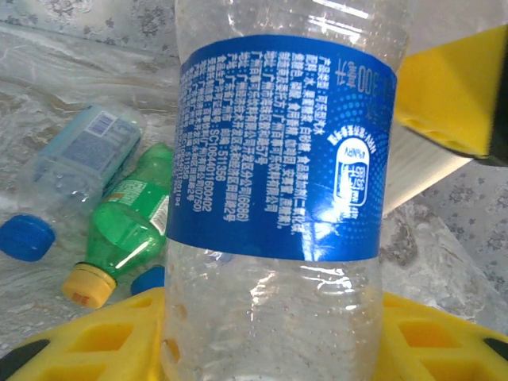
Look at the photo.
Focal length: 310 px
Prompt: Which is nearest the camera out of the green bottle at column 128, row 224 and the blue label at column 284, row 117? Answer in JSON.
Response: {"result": "blue label"}

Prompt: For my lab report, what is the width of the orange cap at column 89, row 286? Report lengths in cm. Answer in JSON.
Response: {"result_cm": 3.0}

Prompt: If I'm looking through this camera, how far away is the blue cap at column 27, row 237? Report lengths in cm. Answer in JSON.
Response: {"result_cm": 20.5}

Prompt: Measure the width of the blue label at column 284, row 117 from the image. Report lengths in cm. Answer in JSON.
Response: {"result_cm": 4.7}

